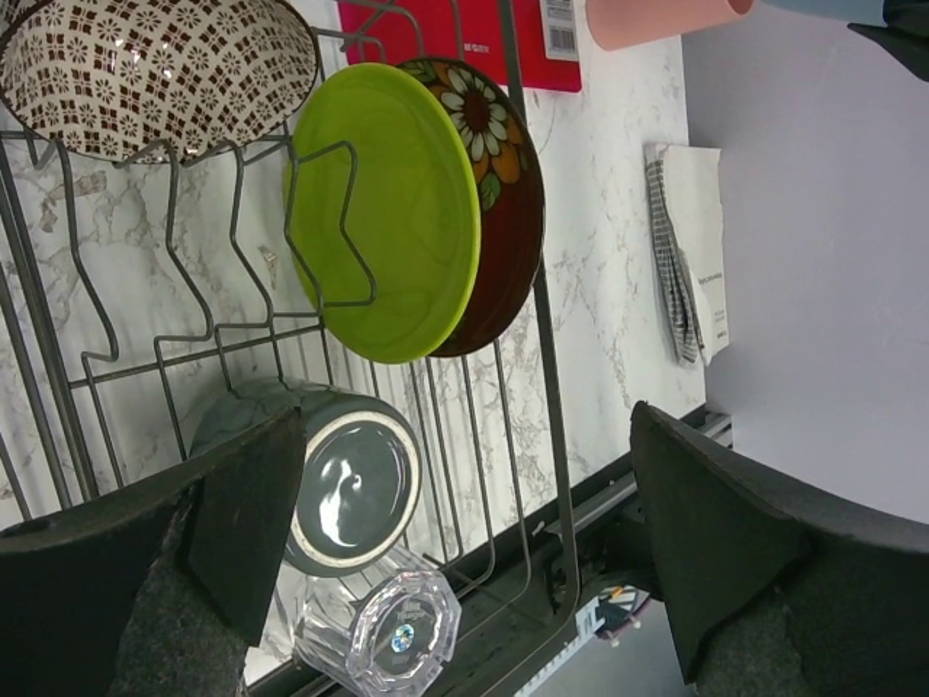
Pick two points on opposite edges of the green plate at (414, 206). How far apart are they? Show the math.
Actual size: about 14.5 cm
Edge pixels: (385, 66), (385, 362)
Size in pixels = 362 - 66 = 296 px
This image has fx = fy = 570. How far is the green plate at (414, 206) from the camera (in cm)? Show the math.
Distance from the camera = focal length * actual size / size in pixels = 570 * 14.5 / 296 = 27.9 cm
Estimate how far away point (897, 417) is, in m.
0.644
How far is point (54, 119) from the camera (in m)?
0.228
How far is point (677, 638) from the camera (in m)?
0.117
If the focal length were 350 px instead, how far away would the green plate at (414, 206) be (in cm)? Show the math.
Distance from the camera = focal length * actual size / size in pixels = 350 * 14.5 / 296 = 17.1 cm
